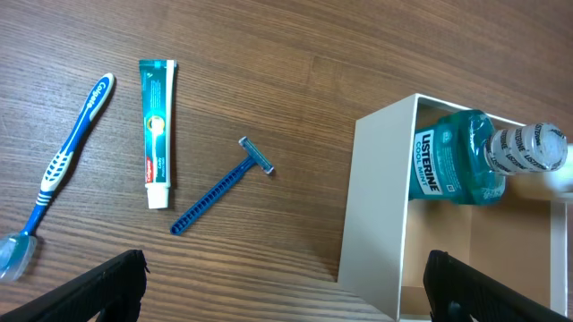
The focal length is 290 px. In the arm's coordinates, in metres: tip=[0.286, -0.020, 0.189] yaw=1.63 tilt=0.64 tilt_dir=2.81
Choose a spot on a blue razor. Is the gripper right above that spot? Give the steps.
Blue razor: pixel (255, 159)
Going straight down, the gripper lands at: (230, 221)
Gap right in the image ≈ 0.023 m
Gap up in the image ≈ 0.061 m
Image right, in the arm's axes = (cos(yaw), sin(yaw)) = (cos(1.63), sin(1.63)) = (-0.059, 0.998)
Image up, in the arm's axes = (-sin(yaw), cos(yaw)) = (-0.998, -0.059)
Move = gap right * image right + gap up * image up = 0.023 * (-0.059, 0.998) + 0.061 * (-0.998, -0.059) = (-0.062, 0.019) m
New position = tip + move = (0.286, -0.020) + (-0.062, 0.019) = (0.224, -0.001) m
Length of the move = sqrt((-0.062)^2 + 0.019^2) = 0.065 m
Lined up (within 0.02 m)? 0.065 >= 0.02, so no
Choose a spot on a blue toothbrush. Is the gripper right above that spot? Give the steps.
Blue toothbrush: pixel (19, 242)
Going straight down, the gripper lands at: (230, 221)
Gap right in the image ≈ -0.166 m
Gap up in the image ≈ -0.015 m
Image right, in the arm's axes = (cos(yaw), sin(yaw)) = (cos(1.63), sin(1.63)) = (-0.059, 0.998)
Image up, in the arm's axes = (-sin(yaw), cos(yaw)) = (-0.998, -0.059)
Move = gap right * image right + gap up * image up = -0.166 * (-0.059, 0.998) + (-0.015) * (-0.998, -0.059) = (0.025, -0.165) m
New position = tip + move = (0.286, -0.020) + (0.025, -0.165) = (0.311, -0.185) m
Length of the move = sqrt(0.025^2 + (-0.165)^2) = 0.167 m
Lined up (within 0.02 m)? 0.167 >= 0.02, so no
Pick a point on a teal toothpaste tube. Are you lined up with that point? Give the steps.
Teal toothpaste tube: pixel (156, 68)
Going straight down, the gripper lands at: (230, 221)
Gap right in the image ≈ -0.076 m
Gap up in the image ≈ 0.145 m
Image right, in the arm's axes = (cos(yaw), sin(yaw)) = (cos(1.63), sin(1.63)) = (-0.059, 0.998)
Image up, in the arm's axes = (-sin(yaw), cos(yaw)) = (-0.998, -0.059)
Move = gap right * image right + gap up * image up = -0.076 * (-0.059, 0.998) + 0.145 * (-0.998, -0.059) = (-0.140, -0.084) m
New position = tip + move = (0.286, -0.020) + (-0.140, -0.084) = (0.146, -0.104) m
Length of the move = sqrt((-0.140)^2 + (-0.084)^2) = 0.163 m
Lined up (within 0.02 m)? 0.163 >= 0.02, so no
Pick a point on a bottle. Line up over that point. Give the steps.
Bottle: pixel (466, 155)
Going straight down, the gripper lands at: (230, 221)
Gap right in the image ≈ 0.164 m
Gap up in the image ≈ 0.055 m
Image right, in the arm's axes = (cos(yaw), sin(yaw)) = (cos(1.63), sin(1.63)) = (-0.059, 0.998)
Image up, in the arm's axes = (-sin(yaw), cos(yaw)) = (-0.998, -0.059)
Move = gap right * image right + gap up * image up = 0.164 * (-0.059, 0.998) + 0.055 * (-0.998, -0.059) = (-0.065, 0.160) m
New position = tip + move = (0.286, -0.020) + (-0.065, 0.160) = (0.221, 0.140) m
Length of the move = sqrt((-0.065)^2 + 0.160^2) = 0.173 m
Lined up before moving (within 0.02 m)? 0.173 >= 0.02, so no
